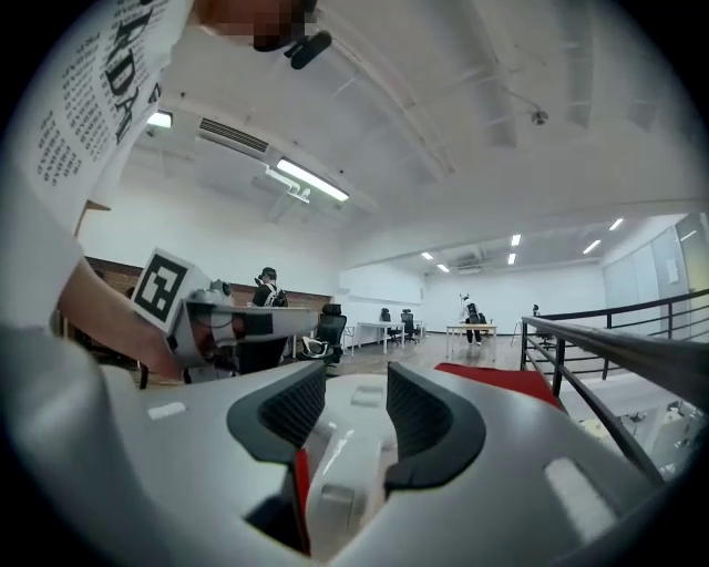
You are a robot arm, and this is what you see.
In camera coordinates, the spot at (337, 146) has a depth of 1.96 meters.
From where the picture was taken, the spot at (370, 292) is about 4.67 meters away.
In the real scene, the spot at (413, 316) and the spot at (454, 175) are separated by 4.54 meters, point to point.
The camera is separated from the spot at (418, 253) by 2.67 meters.
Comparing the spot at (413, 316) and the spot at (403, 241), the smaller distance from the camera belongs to the spot at (403, 241).
